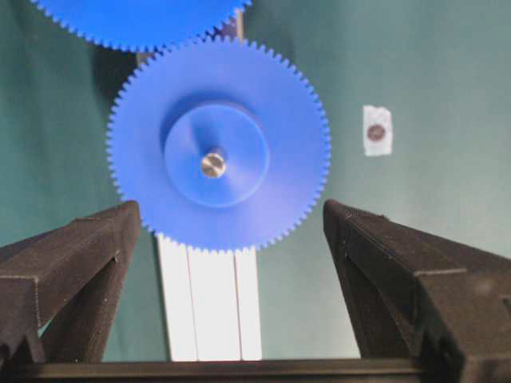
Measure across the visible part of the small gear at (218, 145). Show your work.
Real size ≈ 10.0 cm
Opposite edges: (213, 40), (224, 249)
Size in pixels = √((224 − 213)² + (249 − 40)²) = 209 px
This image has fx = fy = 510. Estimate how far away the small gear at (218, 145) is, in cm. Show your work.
Distance from the camera = focal length × real size ÷ size in pixels = 510 × 10.0 ÷ 209 = 24.4 cm
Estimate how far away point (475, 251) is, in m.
0.11
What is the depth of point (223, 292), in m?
0.37
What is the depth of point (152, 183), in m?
0.25
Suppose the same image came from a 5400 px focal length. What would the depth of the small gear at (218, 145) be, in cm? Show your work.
Distance from the camera = focal length × real size ÷ size in pixels = 5400 × 10.0 ÷ 209 = 258.4 cm
